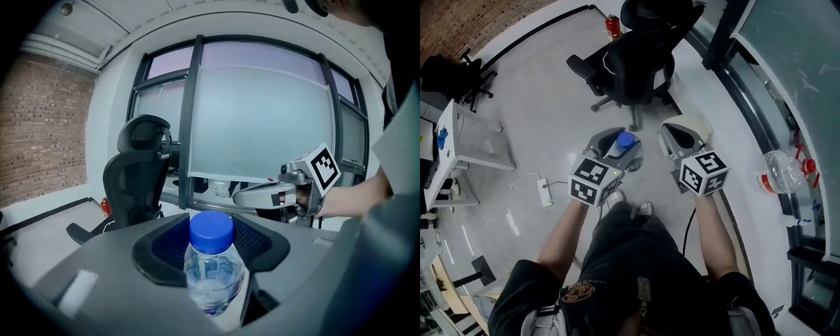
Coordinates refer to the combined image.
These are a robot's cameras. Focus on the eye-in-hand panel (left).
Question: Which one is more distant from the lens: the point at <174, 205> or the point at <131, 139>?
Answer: the point at <174, 205>

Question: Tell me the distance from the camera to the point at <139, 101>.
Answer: approx. 103.6 centimetres

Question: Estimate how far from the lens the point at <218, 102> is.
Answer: approx. 78.3 centimetres

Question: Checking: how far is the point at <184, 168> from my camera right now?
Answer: approx. 83.7 centimetres

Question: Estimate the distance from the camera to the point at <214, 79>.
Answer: approx. 75.5 centimetres

